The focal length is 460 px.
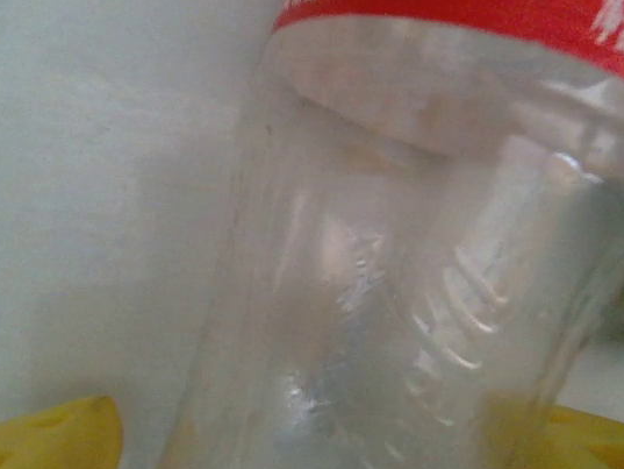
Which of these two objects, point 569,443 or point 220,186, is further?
point 220,186

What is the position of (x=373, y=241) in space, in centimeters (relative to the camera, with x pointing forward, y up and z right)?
(9.0, -0.1, 1.2)

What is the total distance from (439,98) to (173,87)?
0.181 feet

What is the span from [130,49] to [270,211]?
1.72 inches

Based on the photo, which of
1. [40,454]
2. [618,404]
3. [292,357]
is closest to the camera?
[40,454]

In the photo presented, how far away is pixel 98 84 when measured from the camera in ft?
0.301

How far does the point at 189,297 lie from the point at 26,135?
4.7 cm

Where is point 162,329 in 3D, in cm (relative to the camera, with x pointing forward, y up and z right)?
(9.9, -2.1, -3.3)

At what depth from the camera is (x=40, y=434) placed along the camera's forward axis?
0.234ft

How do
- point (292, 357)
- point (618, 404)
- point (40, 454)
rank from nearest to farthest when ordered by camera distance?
point (40, 454)
point (292, 357)
point (618, 404)

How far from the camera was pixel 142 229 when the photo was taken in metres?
0.096

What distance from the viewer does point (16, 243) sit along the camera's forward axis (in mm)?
91

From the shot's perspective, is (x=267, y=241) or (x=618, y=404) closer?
(x=267, y=241)

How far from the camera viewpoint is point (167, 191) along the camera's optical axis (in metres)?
0.097

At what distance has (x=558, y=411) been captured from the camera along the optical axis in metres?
0.081

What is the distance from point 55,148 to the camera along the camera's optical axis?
0.091 metres

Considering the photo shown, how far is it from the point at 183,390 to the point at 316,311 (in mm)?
40

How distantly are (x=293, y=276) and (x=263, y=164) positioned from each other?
2.4 cm

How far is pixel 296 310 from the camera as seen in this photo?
3.44 inches

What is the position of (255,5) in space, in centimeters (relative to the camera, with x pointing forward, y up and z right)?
(9.7, 4.8, -1.2)

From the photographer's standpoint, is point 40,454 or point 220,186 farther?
point 220,186

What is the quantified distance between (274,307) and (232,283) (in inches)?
0.52

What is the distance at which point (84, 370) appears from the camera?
97 mm
